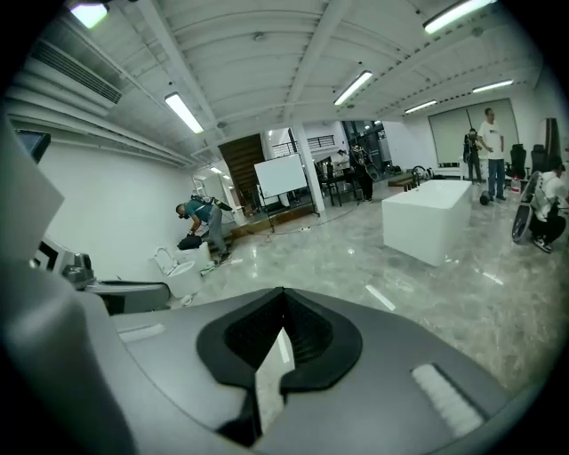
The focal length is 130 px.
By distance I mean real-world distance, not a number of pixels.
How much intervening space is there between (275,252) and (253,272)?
0.517 m

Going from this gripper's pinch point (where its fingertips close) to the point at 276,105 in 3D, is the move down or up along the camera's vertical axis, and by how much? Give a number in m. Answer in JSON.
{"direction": "up", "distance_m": 2.391}

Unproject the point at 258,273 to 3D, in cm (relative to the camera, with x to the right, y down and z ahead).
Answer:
(-34.9, 69.8, 170.2)

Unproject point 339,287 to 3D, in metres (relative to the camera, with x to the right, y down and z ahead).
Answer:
(0.495, 0.602, 1.091)

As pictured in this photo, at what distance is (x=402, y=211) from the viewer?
1.063 metres

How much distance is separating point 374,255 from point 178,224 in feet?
12.268

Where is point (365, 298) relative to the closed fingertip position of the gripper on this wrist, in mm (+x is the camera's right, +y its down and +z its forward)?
(650, 558, 771)

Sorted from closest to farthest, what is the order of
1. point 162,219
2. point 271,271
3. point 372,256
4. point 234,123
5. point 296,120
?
point 372,256, point 271,271, point 162,219, point 234,123, point 296,120

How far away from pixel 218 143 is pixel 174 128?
122.8cm

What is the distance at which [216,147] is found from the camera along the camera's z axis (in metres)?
3.260

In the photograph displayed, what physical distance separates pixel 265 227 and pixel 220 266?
168.4 cm

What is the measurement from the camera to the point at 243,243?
3008 millimetres

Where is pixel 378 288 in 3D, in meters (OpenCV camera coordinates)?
(0.781, 0.562, 0.913)

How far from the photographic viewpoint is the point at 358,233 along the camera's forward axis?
1.905 m

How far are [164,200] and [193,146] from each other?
65.72 inches

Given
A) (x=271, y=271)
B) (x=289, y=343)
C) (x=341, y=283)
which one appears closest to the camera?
(x=289, y=343)

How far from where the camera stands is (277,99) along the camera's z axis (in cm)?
226.8

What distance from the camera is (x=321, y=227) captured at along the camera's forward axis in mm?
2582

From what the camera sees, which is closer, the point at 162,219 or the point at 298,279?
the point at 298,279

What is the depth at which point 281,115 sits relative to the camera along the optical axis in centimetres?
300.8

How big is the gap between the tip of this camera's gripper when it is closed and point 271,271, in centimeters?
167.3

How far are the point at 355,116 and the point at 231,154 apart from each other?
4.294 metres

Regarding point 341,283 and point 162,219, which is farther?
point 162,219

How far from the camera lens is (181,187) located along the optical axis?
3.165 meters

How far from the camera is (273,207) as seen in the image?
4439mm

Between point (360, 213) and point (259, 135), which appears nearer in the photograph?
point (360, 213)

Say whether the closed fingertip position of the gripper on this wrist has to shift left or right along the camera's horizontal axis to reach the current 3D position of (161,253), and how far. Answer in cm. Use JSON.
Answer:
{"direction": "left", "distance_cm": 169.1}
